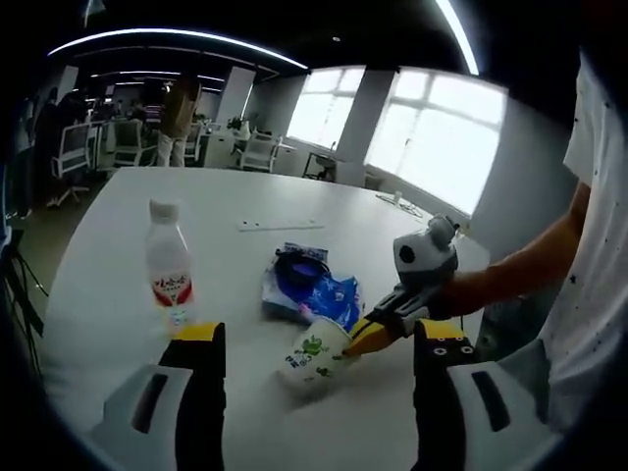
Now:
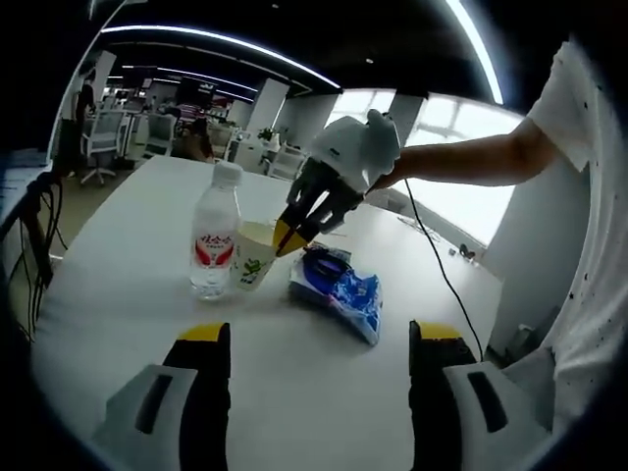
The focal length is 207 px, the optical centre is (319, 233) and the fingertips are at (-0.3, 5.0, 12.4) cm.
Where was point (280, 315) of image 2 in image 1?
[255, 336]
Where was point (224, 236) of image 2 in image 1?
[177, 277]
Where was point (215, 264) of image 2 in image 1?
[177, 304]
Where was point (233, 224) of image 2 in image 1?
[183, 263]
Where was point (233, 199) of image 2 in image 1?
[177, 235]
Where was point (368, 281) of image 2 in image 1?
[346, 283]
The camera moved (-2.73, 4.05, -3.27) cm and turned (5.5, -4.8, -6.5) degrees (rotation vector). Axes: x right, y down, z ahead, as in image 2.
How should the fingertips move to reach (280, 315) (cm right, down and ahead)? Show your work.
Match in image 1: (255, 336)
Lens distortion: too large to triangulate
Depth ≈ 27.2 cm
Right of the camera ≈ -5.6 cm
Down from the camera ≈ 11.6 cm
From the fingertips = (right, down, depth) − fingertips = (-5.6, 11.6, 27.2) − (-0.3, 5.0, 12.4) = (-5.3, 6.6, 14.8) cm
Between the fingers? no
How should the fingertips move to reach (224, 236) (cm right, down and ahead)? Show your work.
Match in image 1: (177, 277)
Lens distortion: too large to triangulate
Depth ≈ 20.6 cm
Right of the camera ≈ -10.3 cm
Down from the camera ≈ 0.4 cm
From the fingertips = (right, down, depth) − fingertips = (-10.3, 0.4, 20.6) − (-0.3, 5.0, 12.4) = (-10.0, -4.6, 8.2) cm
Between the fingers? no
